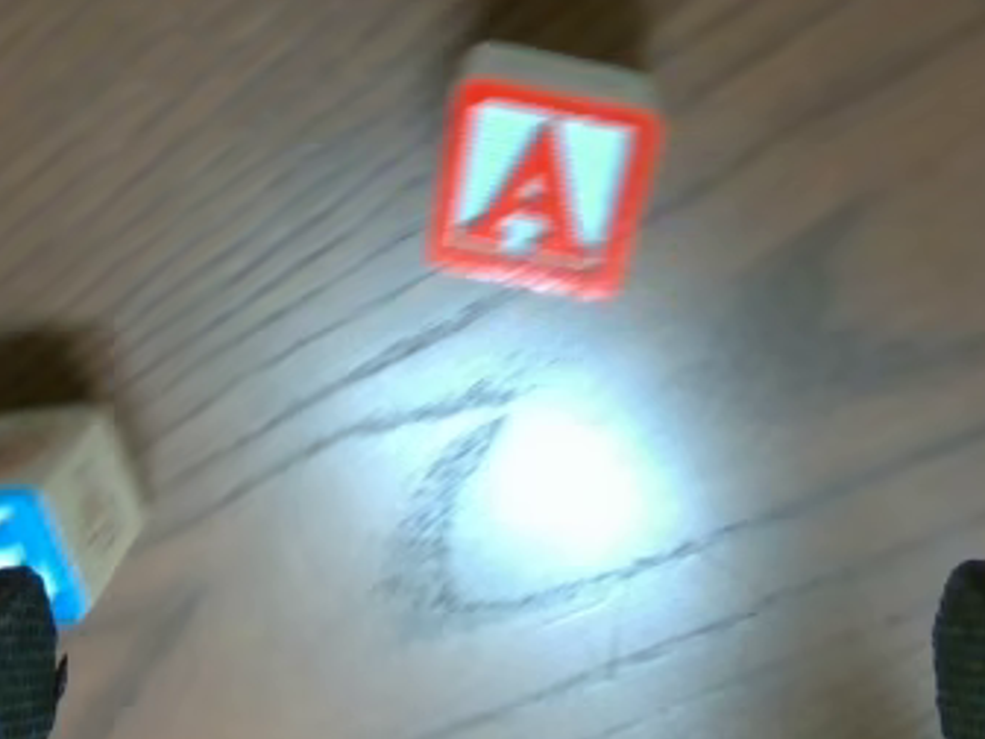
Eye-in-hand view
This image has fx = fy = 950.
check: width of the red-marked block < 2.5 inches?

yep

Give me the depth of the red-marked block. I need it in inches. Roughly is fine. Tell me briefly.

The z-distance from the camera to the red-marked block is 5 inches.

